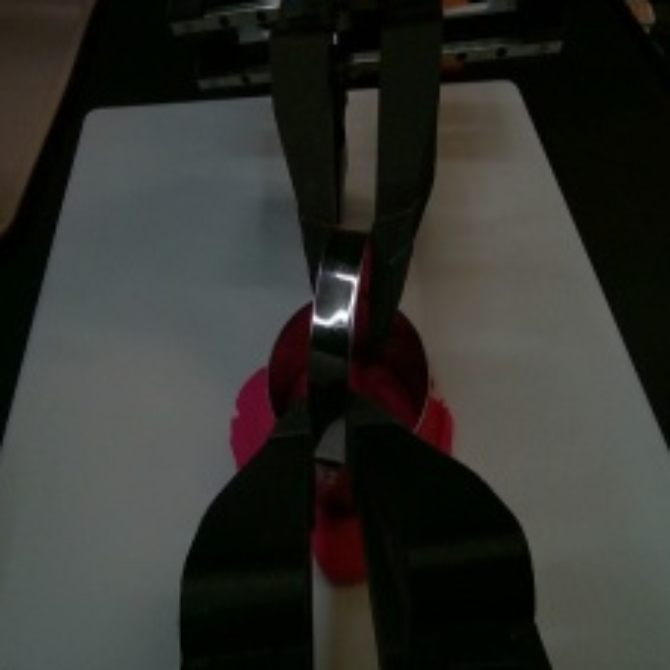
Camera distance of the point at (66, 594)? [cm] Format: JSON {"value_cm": 14.6}
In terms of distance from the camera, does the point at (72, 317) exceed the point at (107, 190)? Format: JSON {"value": false}
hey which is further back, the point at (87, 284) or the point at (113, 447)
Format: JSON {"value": "point at (87, 284)"}
